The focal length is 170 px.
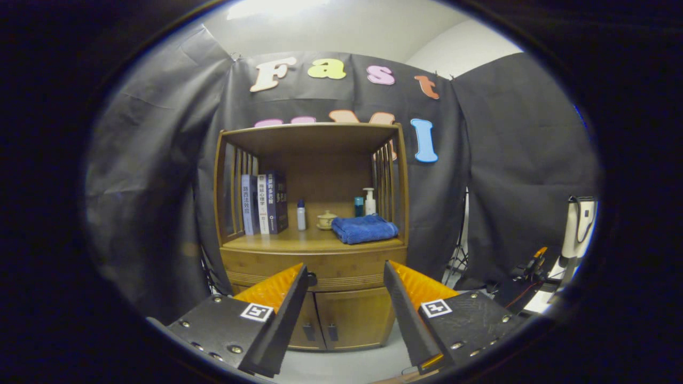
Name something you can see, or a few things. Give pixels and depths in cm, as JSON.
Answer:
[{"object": "small teal bottle", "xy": [359, 206], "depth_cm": 71.6}, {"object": "wooden cabinet", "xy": [315, 298], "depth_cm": 40.8}, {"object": "counter", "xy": [299, 242], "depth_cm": 49.9}, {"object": "small pale lidded cup", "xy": [326, 219], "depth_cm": 65.9}, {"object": "blue cap", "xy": [301, 204], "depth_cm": 68.8}, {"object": "folded blue towel", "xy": [364, 228], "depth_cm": 47.8}]

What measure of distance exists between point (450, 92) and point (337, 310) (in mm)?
1677

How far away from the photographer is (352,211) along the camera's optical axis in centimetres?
79.4

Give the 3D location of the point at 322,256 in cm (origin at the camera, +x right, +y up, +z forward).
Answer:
(-4.9, -18.4, 41.2)

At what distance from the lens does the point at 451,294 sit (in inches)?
2.90

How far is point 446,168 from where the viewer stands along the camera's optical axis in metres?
0.88

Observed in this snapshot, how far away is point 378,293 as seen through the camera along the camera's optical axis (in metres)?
0.42

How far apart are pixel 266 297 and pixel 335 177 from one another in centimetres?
72.8

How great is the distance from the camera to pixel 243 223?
0.57m

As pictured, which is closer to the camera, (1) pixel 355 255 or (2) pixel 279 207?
(1) pixel 355 255

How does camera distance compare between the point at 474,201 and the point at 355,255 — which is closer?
the point at 355,255

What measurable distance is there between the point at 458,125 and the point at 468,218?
2.407ft

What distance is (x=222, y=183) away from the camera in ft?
1.42

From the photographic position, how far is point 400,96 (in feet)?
2.87

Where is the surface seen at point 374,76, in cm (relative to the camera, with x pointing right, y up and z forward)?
(19.7, 83.4, 85.1)

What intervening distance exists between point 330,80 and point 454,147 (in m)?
0.86

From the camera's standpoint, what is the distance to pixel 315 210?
781mm
